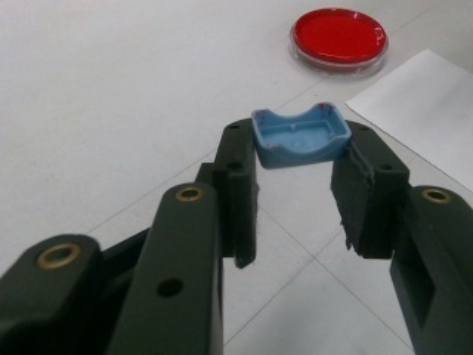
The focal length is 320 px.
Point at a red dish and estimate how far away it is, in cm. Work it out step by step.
Location: (339, 36)
Edge pixels: (293, 36), (386, 36)
Apparent span = 386 - 293 = 93 px
Real span: about 7.6 cm
Depth = focal length * real span / apparent span = 320 * 7.6 / 93 = 26.2 cm
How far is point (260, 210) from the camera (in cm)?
18.1
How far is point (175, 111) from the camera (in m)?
0.226
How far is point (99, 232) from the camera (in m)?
0.171
